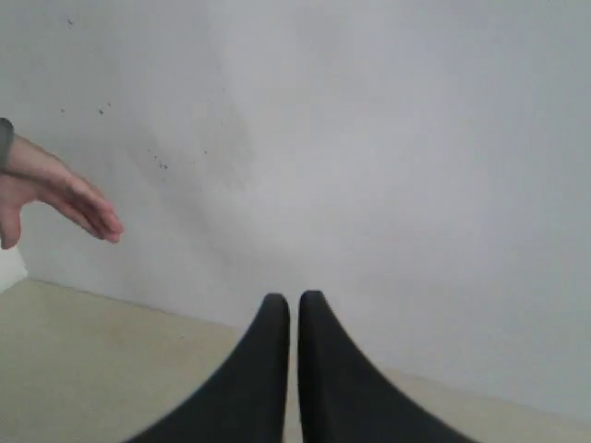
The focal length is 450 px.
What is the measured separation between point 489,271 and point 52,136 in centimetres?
76.4

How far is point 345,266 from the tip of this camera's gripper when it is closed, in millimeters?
569

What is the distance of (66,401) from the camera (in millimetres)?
752

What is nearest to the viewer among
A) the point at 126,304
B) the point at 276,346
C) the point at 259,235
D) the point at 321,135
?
the point at 276,346

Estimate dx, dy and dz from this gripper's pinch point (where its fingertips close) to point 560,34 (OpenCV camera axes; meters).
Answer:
(0.254, -0.191, 0.316)

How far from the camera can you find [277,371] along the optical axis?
7.9 centimetres

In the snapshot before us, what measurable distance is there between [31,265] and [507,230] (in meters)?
1.039

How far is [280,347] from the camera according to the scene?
8.8cm

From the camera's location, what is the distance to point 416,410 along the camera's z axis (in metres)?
0.065

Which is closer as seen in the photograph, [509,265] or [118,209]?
[509,265]

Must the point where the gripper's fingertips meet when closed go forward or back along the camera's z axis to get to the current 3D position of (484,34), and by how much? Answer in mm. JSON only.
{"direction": "forward", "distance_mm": 345}

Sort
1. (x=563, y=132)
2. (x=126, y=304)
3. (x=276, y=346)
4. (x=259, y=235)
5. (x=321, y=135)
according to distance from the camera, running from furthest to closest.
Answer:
(x=126, y=304)
(x=259, y=235)
(x=321, y=135)
(x=563, y=132)
(x=276, y=346)

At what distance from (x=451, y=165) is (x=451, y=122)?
0.053 meters

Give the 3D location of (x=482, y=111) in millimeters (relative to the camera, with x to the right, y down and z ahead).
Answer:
(205, -99, 498)

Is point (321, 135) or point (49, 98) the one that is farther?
point (49, 98)

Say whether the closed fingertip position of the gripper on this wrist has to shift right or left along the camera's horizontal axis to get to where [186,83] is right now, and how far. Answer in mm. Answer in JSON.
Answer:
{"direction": "left", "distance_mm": 153}

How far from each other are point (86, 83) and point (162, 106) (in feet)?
0.499

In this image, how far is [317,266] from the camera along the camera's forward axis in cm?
70.6

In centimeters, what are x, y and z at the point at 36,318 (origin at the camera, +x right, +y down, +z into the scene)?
(-54.2, 24.5, 96.7)

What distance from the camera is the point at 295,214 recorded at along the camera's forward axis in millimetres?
675

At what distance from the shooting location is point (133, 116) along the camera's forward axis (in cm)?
72.8

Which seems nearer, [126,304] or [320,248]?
[320,248]

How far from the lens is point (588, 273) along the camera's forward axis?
525 mm

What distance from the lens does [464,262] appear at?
58.9cm

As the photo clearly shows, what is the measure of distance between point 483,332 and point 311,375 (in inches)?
24.43

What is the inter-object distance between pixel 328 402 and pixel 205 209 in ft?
2.301

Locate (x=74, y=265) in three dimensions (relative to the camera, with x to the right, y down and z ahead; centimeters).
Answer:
(-48.3, 13.9, 100.9)
